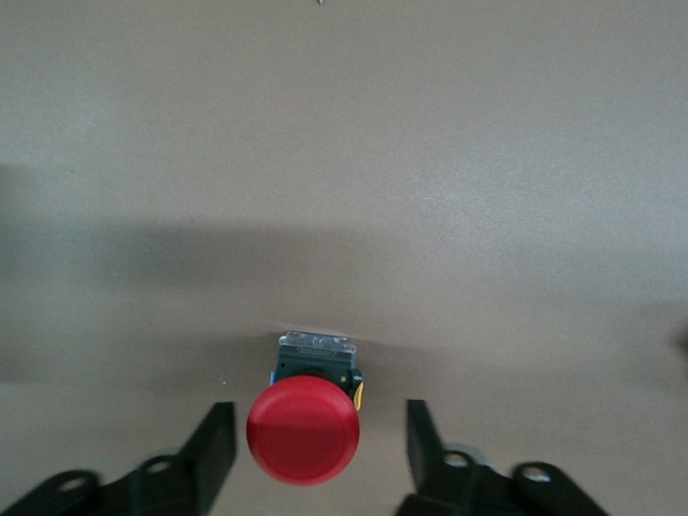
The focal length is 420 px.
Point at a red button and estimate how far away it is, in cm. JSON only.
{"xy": [302, 427], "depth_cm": 13.9}
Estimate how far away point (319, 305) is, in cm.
21.4
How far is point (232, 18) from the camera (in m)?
0.20
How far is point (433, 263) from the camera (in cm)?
21.2
